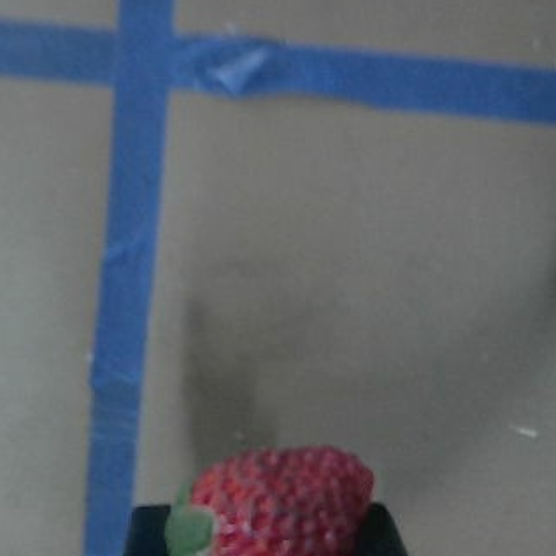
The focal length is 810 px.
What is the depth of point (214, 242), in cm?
15.9
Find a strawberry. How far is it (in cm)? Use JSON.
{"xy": [260, 535], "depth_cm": 12.4}
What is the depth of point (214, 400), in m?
0.166
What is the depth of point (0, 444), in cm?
16.8
